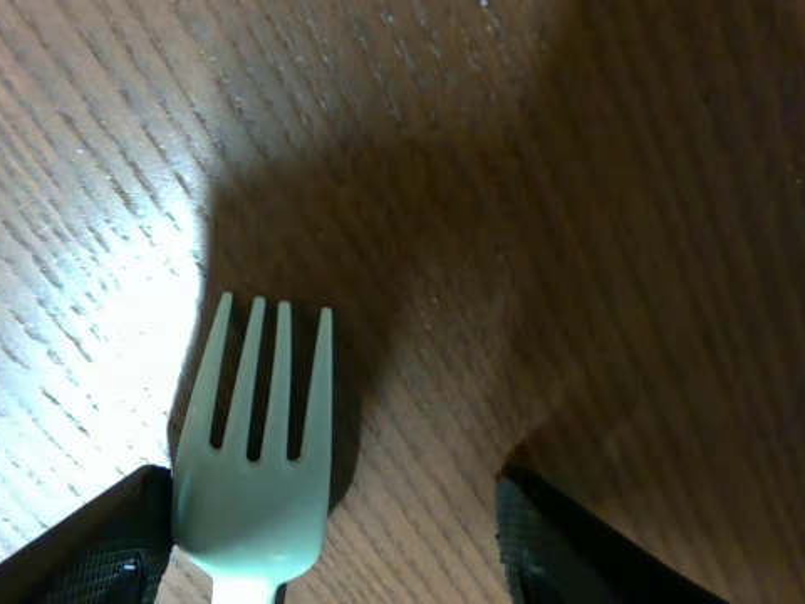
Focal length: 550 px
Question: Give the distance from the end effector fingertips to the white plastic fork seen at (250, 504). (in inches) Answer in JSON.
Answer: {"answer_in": 0.7}

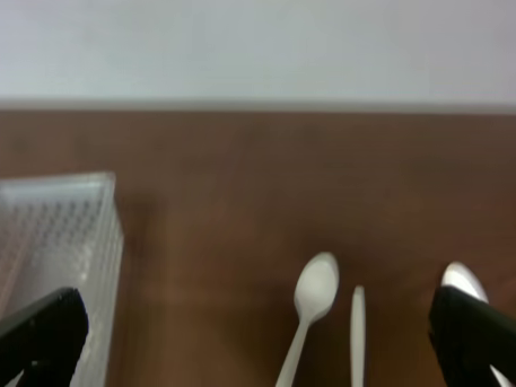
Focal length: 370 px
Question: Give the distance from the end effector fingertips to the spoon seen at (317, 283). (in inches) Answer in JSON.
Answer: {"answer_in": 11.0}

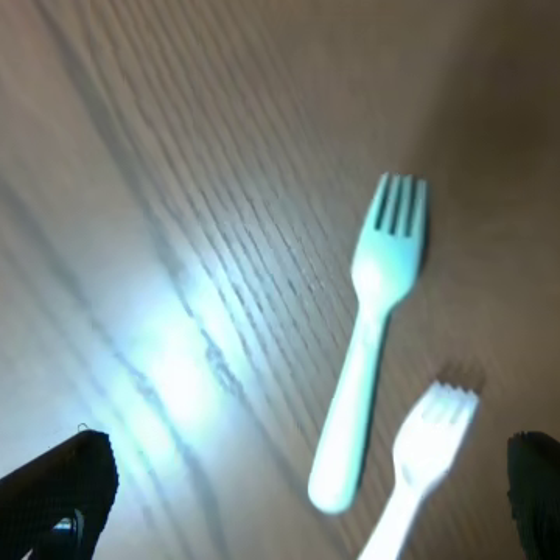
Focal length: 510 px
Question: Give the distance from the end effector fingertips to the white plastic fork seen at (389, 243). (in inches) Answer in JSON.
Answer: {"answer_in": 4.9}

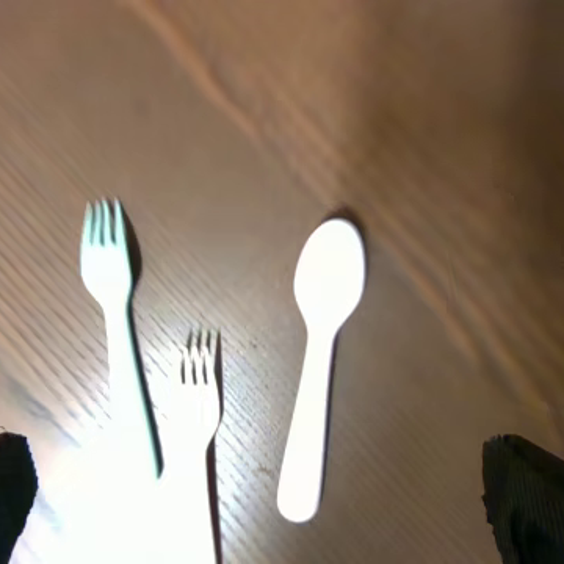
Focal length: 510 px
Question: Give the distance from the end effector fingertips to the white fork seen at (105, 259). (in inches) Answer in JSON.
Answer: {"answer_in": 7.5}

